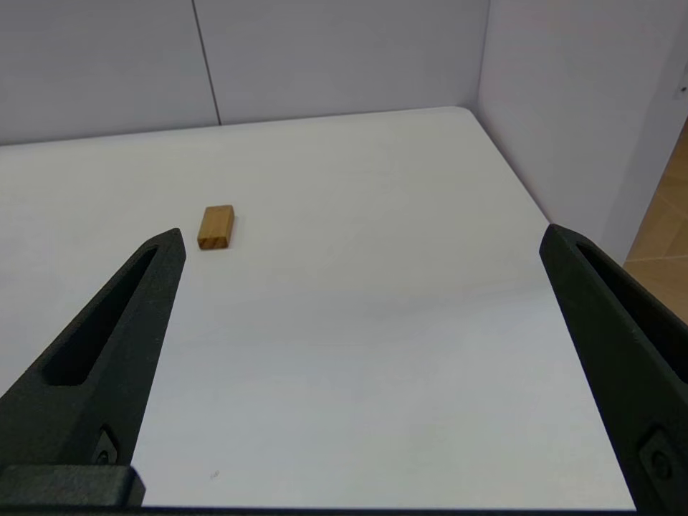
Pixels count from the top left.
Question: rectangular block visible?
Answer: yep

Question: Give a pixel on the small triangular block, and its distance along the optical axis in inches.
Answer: not in view

